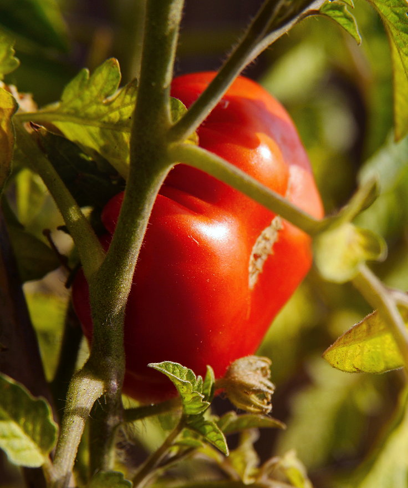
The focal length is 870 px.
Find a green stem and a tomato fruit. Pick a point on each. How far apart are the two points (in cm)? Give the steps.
Green stem: at (64, 204), depth ≈ 24.1 cm
Tomato fruit: at (214, 245), depth ≈ 24.4 cm
Offset across the image ≈ 4.3 cm
Depth offset = 24.4 − 24.1 = 0.3 cm
Straight-line distance = √(offset across the image² + depth offset²) = √(4.3² + 0.3²) = 4.3 cm
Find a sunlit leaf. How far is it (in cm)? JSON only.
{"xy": [96, 114], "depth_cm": 25.3}
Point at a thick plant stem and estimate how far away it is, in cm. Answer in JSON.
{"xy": [244, 184], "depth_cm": 21.0}
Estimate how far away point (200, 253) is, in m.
0.241
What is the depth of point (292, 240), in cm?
28.0
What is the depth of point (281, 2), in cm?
21.0
